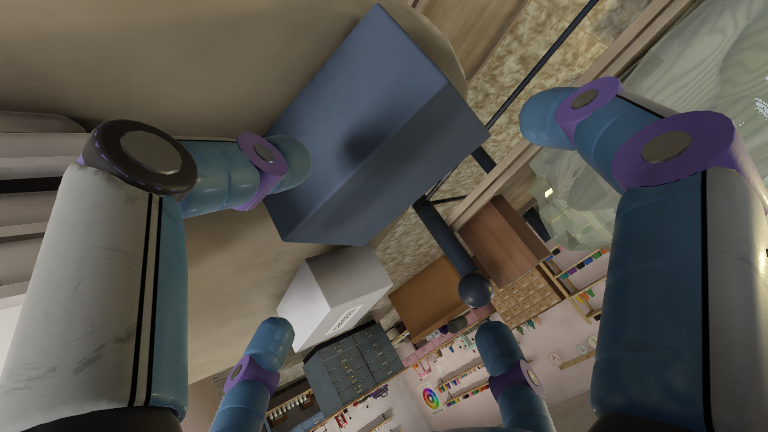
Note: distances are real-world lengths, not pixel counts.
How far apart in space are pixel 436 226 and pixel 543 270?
4.742m

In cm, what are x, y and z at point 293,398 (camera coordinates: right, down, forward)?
(-149.4, 301.2, 575.3)

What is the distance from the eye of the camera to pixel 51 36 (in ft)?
0.436

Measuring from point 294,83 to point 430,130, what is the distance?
0.284 feet

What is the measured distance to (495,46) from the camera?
2.567ft

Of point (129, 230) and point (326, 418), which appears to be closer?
point (129, 230)

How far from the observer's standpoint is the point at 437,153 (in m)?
0.220

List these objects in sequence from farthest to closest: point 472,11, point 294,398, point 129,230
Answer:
1. point 294,398
2. point 472,11
3. point 129,230

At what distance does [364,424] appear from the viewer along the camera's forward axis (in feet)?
21.556

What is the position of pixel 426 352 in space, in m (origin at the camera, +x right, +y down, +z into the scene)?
(0.748, 2.403, 6.134)

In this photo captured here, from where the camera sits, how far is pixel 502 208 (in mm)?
579

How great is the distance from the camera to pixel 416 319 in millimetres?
4288

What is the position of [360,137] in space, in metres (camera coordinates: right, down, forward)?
(-0.013, -0.042, 0.187)

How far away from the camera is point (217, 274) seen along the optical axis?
0.341 meters

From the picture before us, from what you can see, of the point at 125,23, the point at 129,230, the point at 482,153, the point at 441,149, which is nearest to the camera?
the point at 129,230

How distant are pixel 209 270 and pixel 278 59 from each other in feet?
0.725

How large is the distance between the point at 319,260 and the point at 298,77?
259 mm

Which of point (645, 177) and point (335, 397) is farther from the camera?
point (335, 397)

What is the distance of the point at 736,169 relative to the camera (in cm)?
6.5

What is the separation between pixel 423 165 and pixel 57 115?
183mm

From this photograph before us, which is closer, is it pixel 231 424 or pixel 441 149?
pixel 231 424

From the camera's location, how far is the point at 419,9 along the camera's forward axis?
59.3cm

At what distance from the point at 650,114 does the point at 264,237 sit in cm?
30.8
